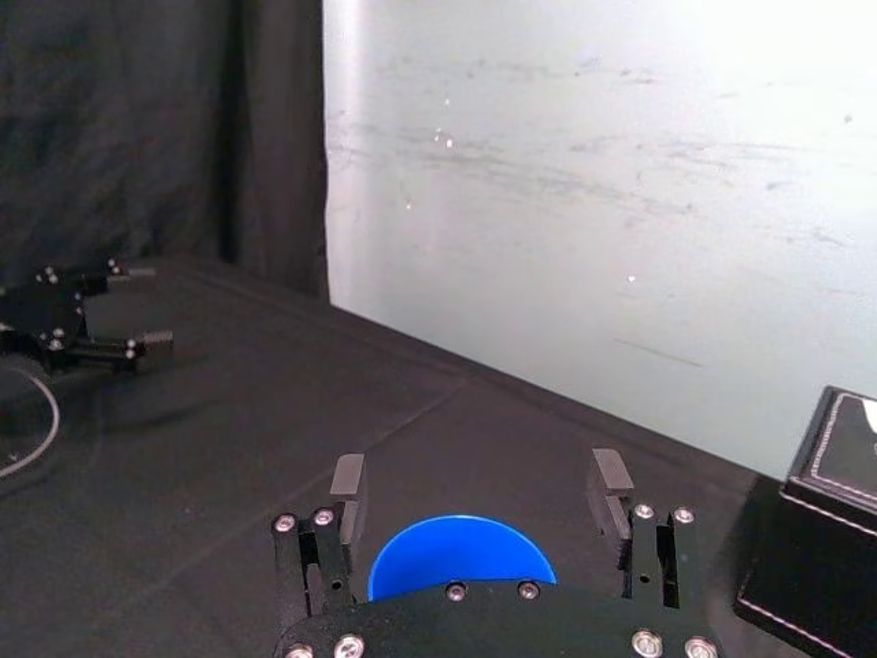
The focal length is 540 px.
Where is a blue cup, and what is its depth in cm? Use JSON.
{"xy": [443, 549], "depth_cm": 21.3}
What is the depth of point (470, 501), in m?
0.369
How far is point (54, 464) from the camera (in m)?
0.381
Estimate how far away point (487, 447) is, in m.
0.425
